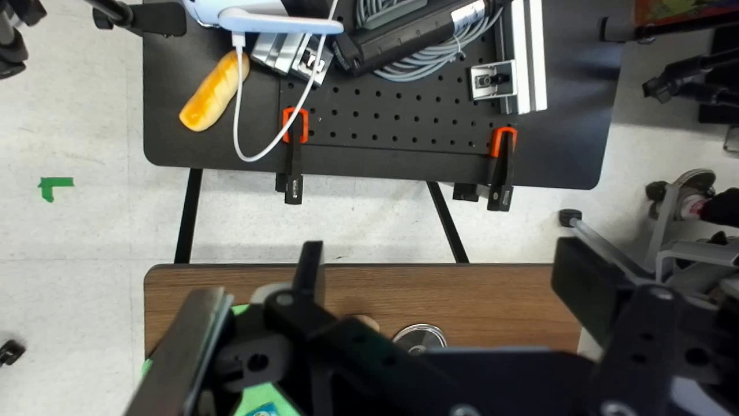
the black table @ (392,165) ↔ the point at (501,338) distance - 0.308 m
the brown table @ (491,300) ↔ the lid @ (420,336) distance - 0.116 m
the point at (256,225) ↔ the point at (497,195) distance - 0.880 m
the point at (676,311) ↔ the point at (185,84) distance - 0.486 m
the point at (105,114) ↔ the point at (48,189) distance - 0.240 m
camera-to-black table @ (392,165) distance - 0.544 m
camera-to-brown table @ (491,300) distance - 0.609 m
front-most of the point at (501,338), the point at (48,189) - the point at (501,338)
